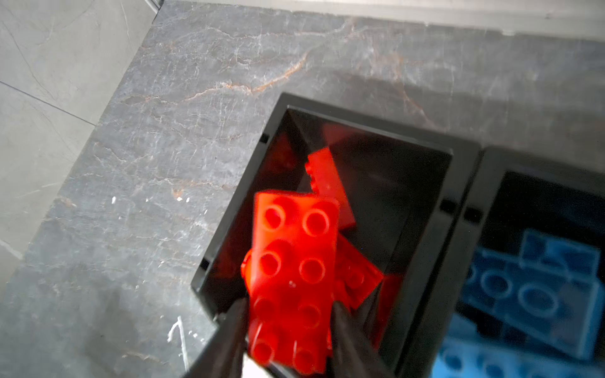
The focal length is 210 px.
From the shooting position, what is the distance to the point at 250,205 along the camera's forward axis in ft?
0.491

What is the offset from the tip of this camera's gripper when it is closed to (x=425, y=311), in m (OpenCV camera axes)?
(0.062, 0.001, 0.000)

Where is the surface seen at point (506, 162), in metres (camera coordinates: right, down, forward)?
(0.100, -0.012, 0.097)

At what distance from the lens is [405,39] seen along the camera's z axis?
213mm

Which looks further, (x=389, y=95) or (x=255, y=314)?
(x=389, y=95)

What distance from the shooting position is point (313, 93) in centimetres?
23.6

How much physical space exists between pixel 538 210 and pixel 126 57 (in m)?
0.651

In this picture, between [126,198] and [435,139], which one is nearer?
[435,139]

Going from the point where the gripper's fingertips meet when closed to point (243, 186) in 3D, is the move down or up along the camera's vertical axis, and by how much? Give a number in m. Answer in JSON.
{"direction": "up", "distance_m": 0.052}

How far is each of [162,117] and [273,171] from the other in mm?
257

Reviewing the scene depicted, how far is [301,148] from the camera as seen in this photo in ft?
0.612

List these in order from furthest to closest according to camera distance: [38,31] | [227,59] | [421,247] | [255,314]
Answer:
1. [38,31]
2. [227,59]
3. [421,247]
4. [255,314]

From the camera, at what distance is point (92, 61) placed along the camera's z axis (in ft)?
1.352

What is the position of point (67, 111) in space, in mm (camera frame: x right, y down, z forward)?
(-430, -142, 410)

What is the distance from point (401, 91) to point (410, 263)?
0.541 feet

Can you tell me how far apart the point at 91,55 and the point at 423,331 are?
62.1cm

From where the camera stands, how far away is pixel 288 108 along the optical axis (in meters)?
0.146

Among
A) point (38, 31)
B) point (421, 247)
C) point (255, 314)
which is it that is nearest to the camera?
point (255, 314)

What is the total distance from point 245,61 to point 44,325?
1.505 ft

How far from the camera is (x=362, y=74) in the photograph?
0.722 feet

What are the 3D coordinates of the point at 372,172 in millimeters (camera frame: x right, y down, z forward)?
(71, -13, 182)

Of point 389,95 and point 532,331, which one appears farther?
point 389,95

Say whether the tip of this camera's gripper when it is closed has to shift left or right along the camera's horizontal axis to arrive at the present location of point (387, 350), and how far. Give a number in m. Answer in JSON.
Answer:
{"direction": "right", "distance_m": 0.046}

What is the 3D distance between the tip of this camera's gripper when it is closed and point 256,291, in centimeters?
2.4

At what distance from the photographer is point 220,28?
1.048 feet

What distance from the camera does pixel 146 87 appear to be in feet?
1.162

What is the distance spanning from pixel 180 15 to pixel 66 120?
0.297 metres
